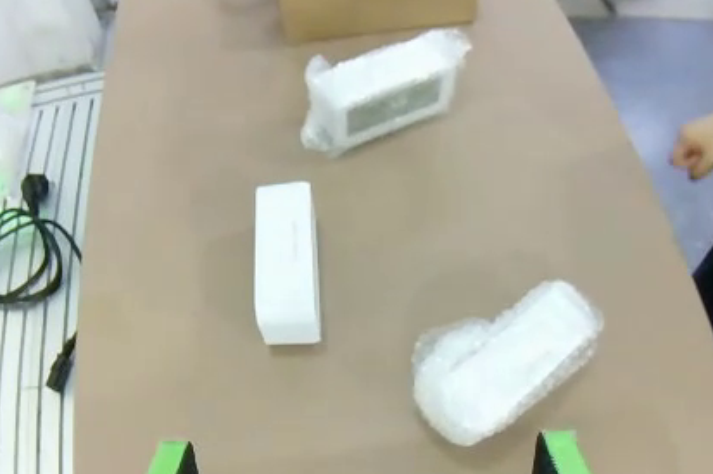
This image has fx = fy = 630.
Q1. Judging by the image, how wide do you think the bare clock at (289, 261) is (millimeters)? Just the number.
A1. 50

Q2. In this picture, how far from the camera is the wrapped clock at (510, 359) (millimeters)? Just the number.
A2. 445

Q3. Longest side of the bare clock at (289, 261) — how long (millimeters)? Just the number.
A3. 139

